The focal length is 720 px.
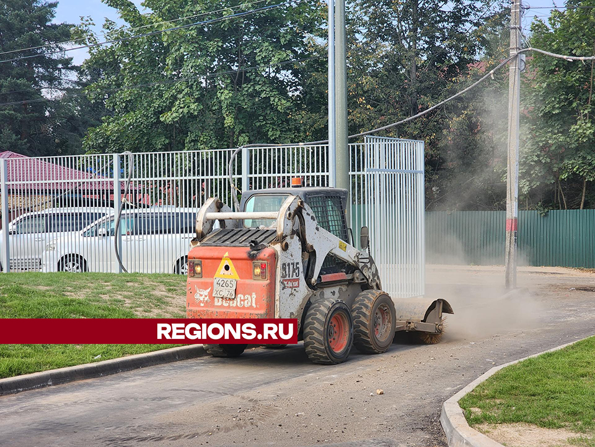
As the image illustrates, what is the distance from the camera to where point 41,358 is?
9.06 metres

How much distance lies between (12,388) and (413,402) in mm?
4472

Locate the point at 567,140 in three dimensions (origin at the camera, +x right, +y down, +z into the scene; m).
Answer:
(10.30, -3.16, 27.56)

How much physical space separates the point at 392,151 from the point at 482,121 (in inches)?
695

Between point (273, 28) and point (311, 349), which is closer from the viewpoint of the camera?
point (311, 349)

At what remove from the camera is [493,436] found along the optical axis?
5773 mm

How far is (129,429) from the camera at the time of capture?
656 centimetres

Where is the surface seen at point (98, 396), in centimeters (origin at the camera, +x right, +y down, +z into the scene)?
(-218, 190, 794)

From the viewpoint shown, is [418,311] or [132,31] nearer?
[418,311]

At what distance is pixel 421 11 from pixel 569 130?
827cm

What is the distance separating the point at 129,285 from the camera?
13.9 metres

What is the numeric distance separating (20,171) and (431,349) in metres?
12.7

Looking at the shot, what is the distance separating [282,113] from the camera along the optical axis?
30.8m

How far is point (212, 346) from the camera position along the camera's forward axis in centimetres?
1031

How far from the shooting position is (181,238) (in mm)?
17031

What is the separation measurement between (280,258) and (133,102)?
26.5m

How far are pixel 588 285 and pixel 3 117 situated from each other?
38610 mm

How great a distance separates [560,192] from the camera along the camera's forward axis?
29.6 metres

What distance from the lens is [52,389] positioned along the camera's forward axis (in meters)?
8.34

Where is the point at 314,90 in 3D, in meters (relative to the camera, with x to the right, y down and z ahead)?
(0.74, -5.71, 31.20)

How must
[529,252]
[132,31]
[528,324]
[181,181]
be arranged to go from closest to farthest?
[528,324], [181,181], [529,252], [132,31]

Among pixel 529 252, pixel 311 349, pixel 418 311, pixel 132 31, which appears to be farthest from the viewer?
pixel 132 31

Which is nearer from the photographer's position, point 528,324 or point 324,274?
point 324,274
